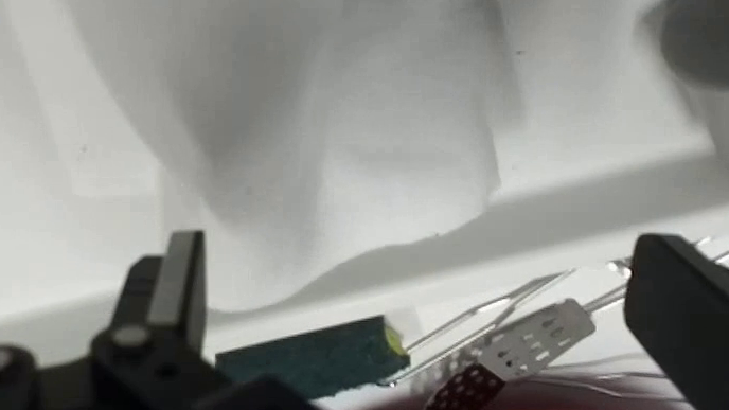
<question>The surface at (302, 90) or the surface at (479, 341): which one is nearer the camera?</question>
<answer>The surface at (302, 90).</answer>
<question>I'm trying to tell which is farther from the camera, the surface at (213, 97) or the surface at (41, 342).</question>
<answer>The surface at (41, 342).</answer>
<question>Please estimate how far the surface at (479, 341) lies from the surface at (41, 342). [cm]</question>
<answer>17.5 cm.</answer>
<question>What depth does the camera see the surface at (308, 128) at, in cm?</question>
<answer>22.4 cm.</answer>
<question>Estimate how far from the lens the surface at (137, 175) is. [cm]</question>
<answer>23.5 cm.</answer>
